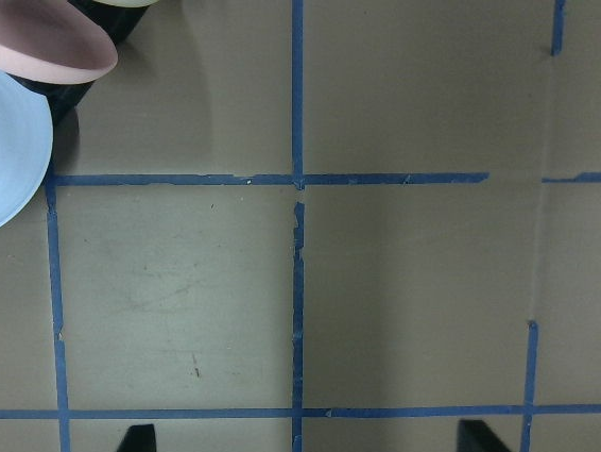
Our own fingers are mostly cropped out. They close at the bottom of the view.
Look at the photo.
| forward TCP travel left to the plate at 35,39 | 0.217 m |
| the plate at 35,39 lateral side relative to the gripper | left |
